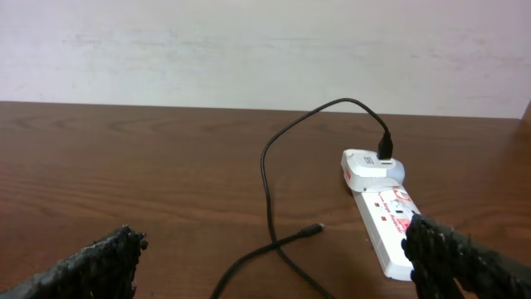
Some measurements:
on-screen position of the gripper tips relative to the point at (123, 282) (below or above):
above
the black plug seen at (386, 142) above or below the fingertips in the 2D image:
above
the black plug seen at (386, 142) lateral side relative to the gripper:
right
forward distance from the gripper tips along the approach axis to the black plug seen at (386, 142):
236 millimetres
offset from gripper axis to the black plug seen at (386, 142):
right by 152 millimetres; down by 61 millimetres
